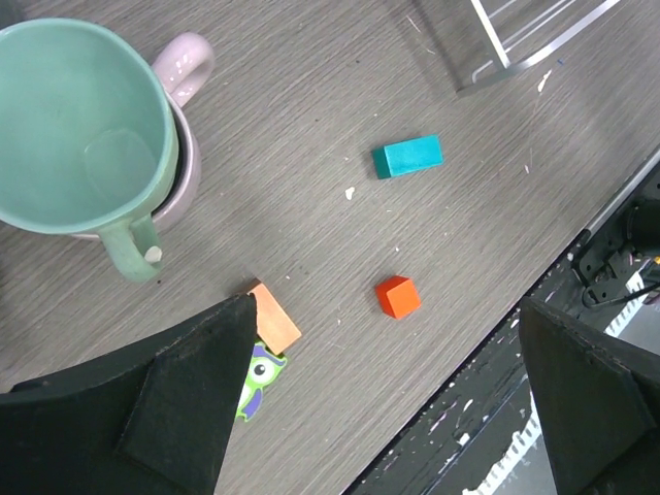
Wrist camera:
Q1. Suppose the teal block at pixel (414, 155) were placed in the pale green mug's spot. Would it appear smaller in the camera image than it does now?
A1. No

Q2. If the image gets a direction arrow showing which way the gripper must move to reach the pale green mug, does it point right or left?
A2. Left

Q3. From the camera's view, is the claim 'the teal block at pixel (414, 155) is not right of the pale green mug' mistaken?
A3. Yes

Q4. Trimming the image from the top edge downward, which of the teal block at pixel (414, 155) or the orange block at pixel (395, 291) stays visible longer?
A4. The orange block

